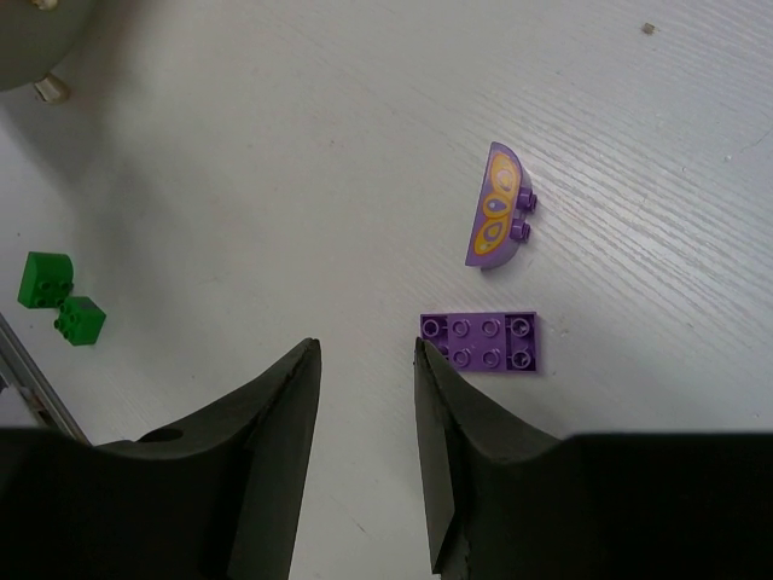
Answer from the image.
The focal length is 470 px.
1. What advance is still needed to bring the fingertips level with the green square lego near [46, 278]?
around 191 millimetres
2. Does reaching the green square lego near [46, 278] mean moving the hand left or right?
left
